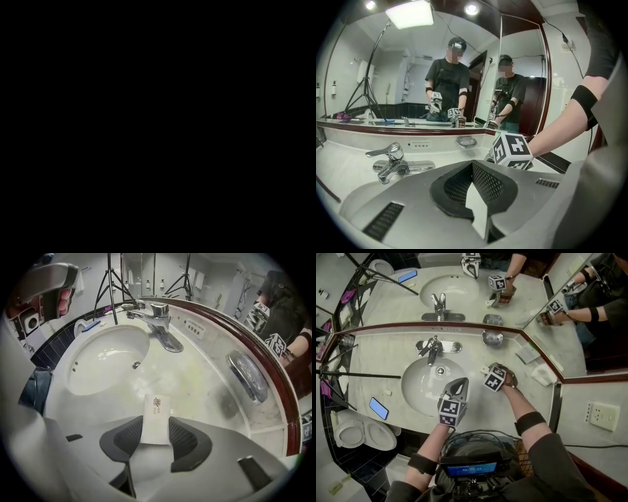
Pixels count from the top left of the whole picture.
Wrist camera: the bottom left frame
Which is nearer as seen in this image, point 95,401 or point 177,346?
point 95,401

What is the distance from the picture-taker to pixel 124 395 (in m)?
0.133

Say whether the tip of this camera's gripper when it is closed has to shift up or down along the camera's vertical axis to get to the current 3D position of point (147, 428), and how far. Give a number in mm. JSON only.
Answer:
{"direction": "down", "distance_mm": 20}

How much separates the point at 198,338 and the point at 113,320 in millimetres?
596

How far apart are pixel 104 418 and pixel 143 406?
0.075m

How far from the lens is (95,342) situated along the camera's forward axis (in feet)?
1.020

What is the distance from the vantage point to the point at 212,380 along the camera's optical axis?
16.3 cm

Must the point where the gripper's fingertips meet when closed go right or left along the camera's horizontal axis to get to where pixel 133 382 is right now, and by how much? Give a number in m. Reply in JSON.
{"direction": "left", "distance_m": 0.043}

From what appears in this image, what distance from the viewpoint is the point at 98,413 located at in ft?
0.353

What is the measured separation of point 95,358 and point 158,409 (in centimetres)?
41.7

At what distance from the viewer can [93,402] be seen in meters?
0.117

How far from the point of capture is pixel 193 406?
12.9cm

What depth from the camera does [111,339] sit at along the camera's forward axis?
0.348 meters

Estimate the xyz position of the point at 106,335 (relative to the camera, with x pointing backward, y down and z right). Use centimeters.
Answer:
(-33.2, -24.6, -29.3)

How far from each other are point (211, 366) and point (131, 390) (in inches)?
8.98

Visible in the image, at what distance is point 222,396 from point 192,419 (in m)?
0.099

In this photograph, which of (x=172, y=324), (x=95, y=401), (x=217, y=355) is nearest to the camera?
(x=95, y=401)

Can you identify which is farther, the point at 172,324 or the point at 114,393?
the point at 172,324

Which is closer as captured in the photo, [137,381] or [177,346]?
[137,381]

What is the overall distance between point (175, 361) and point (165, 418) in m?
0.143

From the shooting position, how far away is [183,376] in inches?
6.47

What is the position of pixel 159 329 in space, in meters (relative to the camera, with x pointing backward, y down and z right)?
(-0.253, -0.190, 0.009)

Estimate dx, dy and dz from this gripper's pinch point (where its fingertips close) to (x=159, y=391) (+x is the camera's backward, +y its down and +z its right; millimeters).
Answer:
(-36, -28, 11)

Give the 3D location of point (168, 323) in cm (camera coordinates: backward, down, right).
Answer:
(-24.5, -21.9, 4.5)

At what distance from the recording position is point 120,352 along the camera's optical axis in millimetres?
368

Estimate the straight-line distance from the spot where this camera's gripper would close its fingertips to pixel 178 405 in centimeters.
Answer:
5.3

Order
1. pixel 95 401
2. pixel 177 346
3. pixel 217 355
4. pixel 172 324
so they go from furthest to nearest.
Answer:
pixel 172 324
pixel 177 346
pixel 217 355
pixel 95 401
